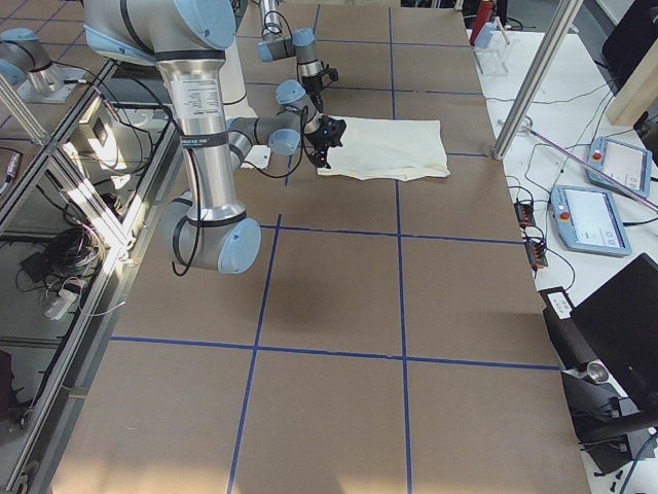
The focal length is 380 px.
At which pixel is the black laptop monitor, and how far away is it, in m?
(618, 322), 0.870 m
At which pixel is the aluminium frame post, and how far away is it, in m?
(561, 20), 1.021 m
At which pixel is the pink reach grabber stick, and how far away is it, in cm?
(527, 128), 168.0 cm
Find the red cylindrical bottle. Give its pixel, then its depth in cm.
(482, 16), 198.6 cm
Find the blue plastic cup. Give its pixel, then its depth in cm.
(483, 35), 194.8 cm
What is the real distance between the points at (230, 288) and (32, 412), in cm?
119.6
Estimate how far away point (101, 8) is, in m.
0.619
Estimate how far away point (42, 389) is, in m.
1.637
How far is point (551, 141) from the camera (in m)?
1.651
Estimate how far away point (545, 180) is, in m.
1.520
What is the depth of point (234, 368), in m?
0.989
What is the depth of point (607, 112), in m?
1.736
